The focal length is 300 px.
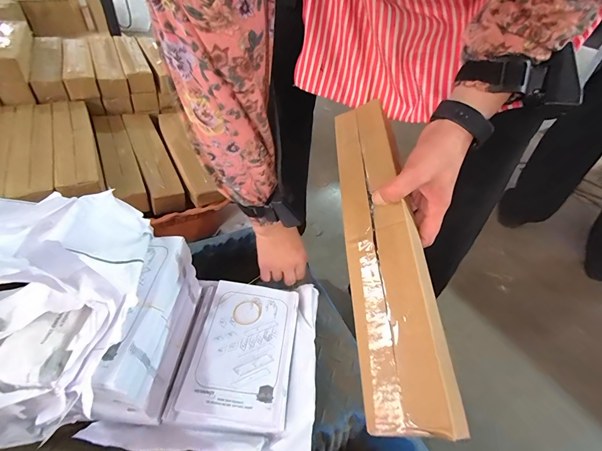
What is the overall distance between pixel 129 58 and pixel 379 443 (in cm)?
143.5

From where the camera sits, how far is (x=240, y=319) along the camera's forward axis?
0.508 meters

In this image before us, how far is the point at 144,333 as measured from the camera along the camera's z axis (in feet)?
1.188

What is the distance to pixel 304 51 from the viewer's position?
18.46 inches

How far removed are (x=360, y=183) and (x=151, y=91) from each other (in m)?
0.840

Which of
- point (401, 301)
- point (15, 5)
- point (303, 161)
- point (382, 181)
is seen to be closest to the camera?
point (401, 301)

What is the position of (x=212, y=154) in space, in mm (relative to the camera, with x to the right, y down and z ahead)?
(-105, -84, 357)

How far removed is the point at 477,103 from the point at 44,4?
2010 millimetres

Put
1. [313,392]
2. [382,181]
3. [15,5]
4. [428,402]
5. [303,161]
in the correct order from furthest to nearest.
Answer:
[15,5], [303,161], [313,392], [382,181], [428,402]

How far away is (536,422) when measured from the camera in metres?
0.694

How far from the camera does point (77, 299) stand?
334 millimetres

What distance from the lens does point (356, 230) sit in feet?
1.198

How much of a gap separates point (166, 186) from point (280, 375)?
1.683 ft

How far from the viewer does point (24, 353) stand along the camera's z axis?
1.085 feet

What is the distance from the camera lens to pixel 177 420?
40.8 cm

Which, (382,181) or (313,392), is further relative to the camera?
(313,392)

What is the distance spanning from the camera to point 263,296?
0.543 meters

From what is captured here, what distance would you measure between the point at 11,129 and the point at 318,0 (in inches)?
30.48

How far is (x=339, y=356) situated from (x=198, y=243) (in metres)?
0.368

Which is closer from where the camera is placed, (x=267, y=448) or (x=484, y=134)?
(x=484, y=134)

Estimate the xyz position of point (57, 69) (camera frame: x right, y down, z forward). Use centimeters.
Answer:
(-68.8, -43.9, 85.5)

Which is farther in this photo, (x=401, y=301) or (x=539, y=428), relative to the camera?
(x=539, y=428)

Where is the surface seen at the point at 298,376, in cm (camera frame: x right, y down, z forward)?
(-0.4, 22.6, 45.3)
